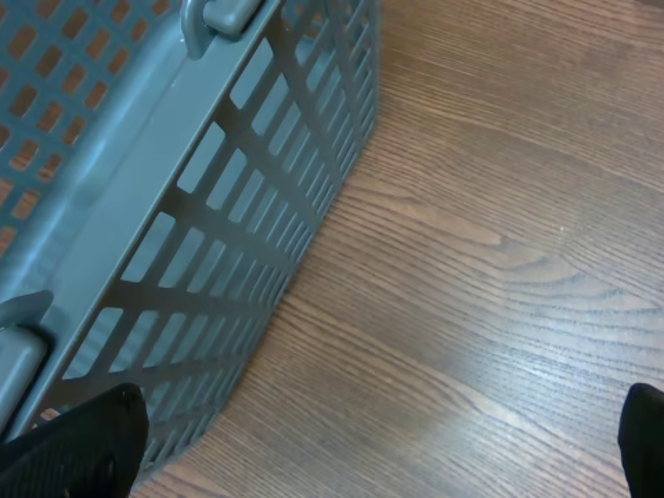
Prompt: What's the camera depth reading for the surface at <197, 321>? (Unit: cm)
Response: 23.1 centimetres.

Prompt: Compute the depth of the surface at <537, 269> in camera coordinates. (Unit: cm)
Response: 35.3 centimetres.

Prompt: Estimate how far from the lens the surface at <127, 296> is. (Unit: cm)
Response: 16.4 centimetres.

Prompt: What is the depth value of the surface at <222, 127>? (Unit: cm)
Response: 17.1 centimetres.

